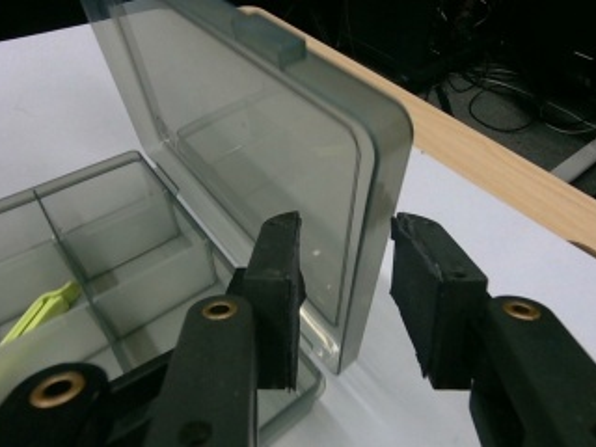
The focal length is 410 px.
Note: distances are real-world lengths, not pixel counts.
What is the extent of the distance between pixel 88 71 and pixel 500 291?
16.83 inches

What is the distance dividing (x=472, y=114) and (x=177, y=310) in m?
1.597

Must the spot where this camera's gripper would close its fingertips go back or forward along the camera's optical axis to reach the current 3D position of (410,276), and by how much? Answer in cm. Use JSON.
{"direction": "back", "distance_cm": 2.5}

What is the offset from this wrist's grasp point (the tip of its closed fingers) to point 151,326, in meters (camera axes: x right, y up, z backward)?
(-0.096, -0.052, -0.120)

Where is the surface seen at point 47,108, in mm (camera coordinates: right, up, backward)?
(-225, 103, -371)

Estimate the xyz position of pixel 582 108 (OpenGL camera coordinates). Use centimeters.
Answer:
(115.7, 46.7, -159.1)

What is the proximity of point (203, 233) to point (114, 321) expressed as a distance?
64 mm

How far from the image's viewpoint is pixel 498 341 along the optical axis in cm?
6.2

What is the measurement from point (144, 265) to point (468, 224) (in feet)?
0.739

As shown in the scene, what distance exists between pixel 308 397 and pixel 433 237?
4.32 inches

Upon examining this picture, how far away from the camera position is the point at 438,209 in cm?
30.1

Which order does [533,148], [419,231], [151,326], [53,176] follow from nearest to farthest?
[419,231], [151,326], [53,176], [533,148]

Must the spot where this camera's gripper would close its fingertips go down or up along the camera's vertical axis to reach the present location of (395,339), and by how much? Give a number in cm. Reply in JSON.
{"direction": "down", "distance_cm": 6.1}

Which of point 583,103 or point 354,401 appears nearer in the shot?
point 354,401

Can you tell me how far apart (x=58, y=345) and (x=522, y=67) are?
1.944 metres

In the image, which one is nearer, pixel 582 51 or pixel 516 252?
pixel 516 252

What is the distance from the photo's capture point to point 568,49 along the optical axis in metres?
1.524

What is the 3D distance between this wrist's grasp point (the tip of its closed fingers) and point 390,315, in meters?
0.144

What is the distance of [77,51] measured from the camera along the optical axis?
443 mm

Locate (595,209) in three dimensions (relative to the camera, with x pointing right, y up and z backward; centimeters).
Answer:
(25.7, 1.2, -33.8)

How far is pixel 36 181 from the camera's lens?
1.018ft

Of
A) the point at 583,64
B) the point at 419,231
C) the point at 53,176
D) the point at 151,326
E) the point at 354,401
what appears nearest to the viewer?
the point at 419,231

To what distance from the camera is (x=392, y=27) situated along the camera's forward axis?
1.466 m

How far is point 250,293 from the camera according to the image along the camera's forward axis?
0.073 meters

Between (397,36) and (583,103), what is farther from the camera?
(583,103)

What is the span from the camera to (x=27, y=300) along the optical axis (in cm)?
23.1

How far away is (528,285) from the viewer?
0.838 feet
